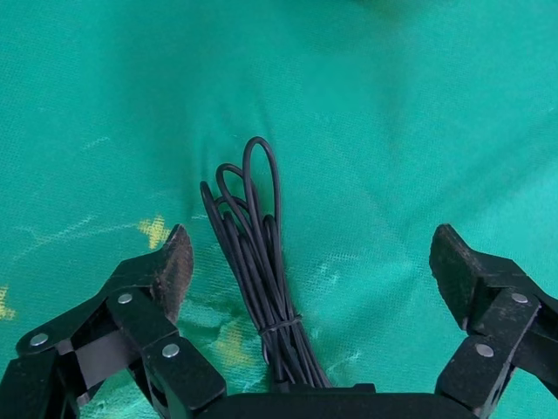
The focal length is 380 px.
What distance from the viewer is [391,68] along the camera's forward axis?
195mm

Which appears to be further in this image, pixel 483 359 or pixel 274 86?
pixel 274 86

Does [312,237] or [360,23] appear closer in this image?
[312,237]

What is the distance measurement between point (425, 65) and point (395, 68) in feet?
0.059

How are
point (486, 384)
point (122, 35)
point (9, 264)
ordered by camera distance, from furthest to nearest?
point (122, 35), point (9, 264), point (486, 384)

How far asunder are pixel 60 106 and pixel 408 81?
16.6 cm

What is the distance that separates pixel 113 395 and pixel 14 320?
4.9cm

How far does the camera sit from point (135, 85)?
0.173 meters

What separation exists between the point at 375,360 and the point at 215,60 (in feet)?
0.511

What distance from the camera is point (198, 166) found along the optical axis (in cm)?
17.1

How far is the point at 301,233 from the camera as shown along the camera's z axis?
0.171 metres

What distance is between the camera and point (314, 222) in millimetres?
172

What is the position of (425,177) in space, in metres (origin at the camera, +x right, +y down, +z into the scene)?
(0.072, -0.016, 0.185)

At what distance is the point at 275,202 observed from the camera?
17.0 cm

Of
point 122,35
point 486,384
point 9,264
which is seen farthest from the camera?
point 122,35

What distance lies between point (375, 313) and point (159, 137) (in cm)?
12.4

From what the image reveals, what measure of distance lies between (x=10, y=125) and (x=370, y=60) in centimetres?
16.9

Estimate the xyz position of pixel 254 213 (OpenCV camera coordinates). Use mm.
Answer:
(-11, 2, 165)

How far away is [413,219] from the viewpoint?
17.9 centimetres

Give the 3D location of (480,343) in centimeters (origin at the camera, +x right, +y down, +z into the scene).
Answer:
(4.4, 2.9, 8.2)

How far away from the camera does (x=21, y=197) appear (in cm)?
15.7

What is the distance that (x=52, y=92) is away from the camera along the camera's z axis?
166 millimetres

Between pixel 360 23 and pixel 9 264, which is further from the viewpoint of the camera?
pixel 360 23
